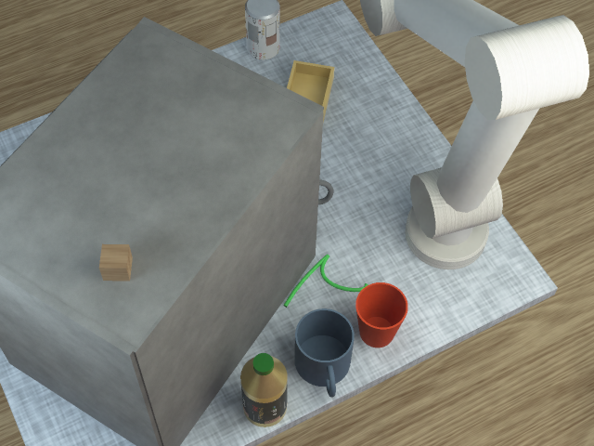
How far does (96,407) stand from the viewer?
59.10 inches

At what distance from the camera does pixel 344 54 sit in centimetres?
197.2

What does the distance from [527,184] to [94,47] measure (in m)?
1.42

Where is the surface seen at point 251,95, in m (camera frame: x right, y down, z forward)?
(-0.064, -0.179, 1.396)

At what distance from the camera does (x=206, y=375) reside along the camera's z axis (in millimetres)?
1496

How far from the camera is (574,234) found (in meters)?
2.83

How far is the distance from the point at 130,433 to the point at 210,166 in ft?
1.48

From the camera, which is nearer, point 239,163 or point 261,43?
point 239,163

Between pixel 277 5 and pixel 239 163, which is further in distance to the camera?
pixel 277 5

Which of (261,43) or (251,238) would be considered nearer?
(251,238)

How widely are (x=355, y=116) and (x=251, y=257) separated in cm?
56.6

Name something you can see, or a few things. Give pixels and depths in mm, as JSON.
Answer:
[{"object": "bottle", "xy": [264, 390], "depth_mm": 1459}]

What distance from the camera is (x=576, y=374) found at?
8.559 feet

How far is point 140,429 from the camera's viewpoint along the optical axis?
4.759 ft

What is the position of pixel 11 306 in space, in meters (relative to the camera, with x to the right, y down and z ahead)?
(-0.380, 0.111, 1.327)

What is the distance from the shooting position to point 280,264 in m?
1.56

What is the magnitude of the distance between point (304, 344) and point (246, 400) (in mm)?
177

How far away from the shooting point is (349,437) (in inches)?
98.93
